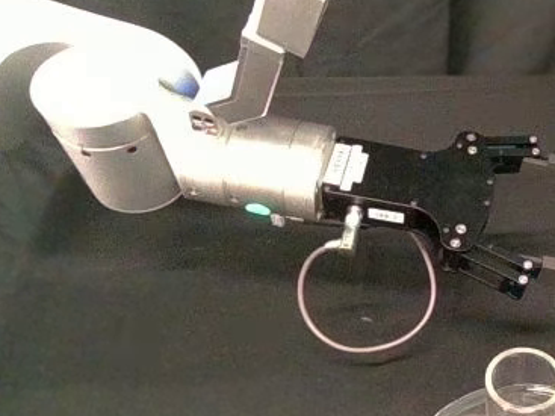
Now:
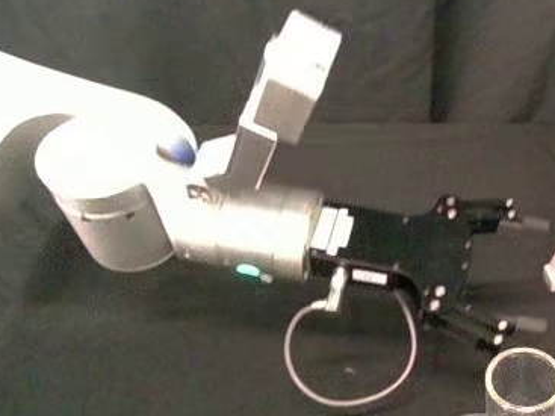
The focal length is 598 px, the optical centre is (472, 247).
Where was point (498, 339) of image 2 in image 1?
[523, 279]
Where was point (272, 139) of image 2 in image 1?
[279, 53]
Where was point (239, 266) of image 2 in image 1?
[248, 205]
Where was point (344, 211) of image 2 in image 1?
[358, 147]
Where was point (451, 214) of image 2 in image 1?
[472, 150]
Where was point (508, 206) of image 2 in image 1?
[532, 143]
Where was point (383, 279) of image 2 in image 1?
[400, 218]
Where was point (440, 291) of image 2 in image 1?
[461, 229]
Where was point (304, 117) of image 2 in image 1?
[312, 24]
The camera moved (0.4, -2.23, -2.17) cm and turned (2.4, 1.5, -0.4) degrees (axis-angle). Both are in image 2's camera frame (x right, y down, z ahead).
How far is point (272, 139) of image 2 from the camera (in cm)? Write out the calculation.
Same point in image 1: (279, 53)
Lens distortion: small
Corrected for the turn = (279, 53) rotated by (-2.4, -1.5, 0.4) degrees = (265, 77)
Disparity in y = 77 - 139 = -62 px
Pixels from centre = 77 - 247 = -170 px
Depth = (focal length * move down - pixels from centre * move ahead) / disparity = (598 * (-2.23) - (-170) * (-2.17)) / (-62) = (-1333.54 - 368.9) / (-62) = -1702.44 / (-62) = 27.5 cm
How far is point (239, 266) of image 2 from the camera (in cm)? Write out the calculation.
Same point in image 1: (248, 205)
Lens distortion: small
Corrected for the turn = (248, 205) rotated by (-2.4, -1.5, 0.4) degrees = (231, 228)
Disparity in y = 228 - 266 = -38 px
Pixels from centre = 228 - 247 = -19 px
Depth = (focal length * move down - pixels from centre * move ahead) / disparity = (598 * (-2.23) - (-19) * (-2.17)) / (-38) = (-1333.54 - 41.23) / (-38) = -1374.77 / (-38) = 36.2 cm
